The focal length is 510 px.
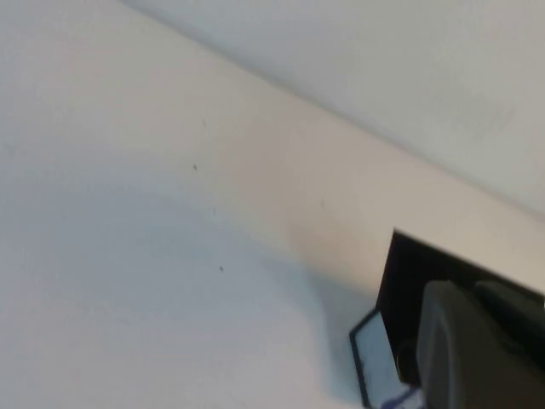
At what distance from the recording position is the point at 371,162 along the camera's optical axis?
0.663m

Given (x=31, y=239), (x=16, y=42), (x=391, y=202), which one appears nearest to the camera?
(x=31, y=239)

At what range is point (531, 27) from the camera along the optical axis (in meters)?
0.641

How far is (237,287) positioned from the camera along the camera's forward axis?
36.7 centimetres

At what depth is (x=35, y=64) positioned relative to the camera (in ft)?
1.410

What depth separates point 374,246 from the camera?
504 mm

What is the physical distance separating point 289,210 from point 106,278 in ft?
0.642

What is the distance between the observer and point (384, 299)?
371mm

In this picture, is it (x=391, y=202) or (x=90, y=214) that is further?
(x=391, y=202)

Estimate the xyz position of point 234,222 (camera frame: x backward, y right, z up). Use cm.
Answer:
(-41.6, -2.8, -0.9)

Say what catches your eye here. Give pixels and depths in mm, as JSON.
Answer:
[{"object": "case", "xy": [400, 273], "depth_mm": 380}]

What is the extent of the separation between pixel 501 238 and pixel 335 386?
0.435m

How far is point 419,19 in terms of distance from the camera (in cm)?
63.5

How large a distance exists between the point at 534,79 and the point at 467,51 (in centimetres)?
10.5

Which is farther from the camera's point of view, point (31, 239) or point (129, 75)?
point (129, 75)

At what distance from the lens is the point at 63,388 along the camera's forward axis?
261mm

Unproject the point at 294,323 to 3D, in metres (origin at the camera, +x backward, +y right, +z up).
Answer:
(-0.369, 0.018, -0.080)

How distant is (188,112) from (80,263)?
0.767ft
